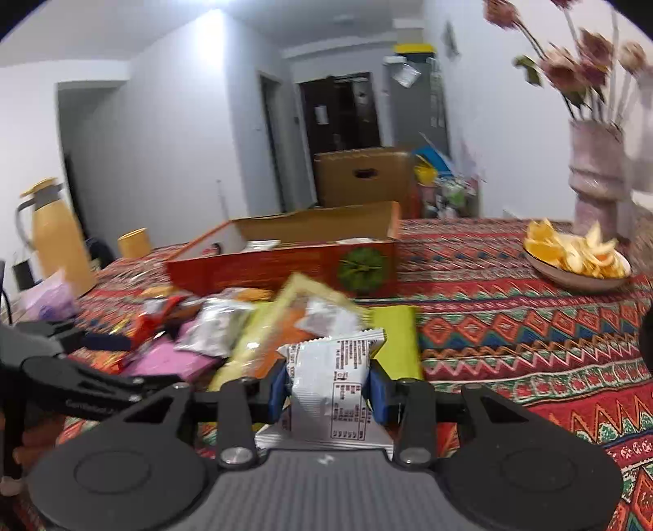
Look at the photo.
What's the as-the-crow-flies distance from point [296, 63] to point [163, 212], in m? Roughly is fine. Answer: 3.1 m
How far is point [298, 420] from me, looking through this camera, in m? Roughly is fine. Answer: 0.1 m
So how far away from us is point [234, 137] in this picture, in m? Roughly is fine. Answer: 2.5 m
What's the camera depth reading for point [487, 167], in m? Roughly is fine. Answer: 1.5 m
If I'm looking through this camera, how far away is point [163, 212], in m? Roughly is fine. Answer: 3.0 m
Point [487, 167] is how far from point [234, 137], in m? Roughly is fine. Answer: 2.2 m
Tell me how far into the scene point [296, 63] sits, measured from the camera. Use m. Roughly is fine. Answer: 3.7 m
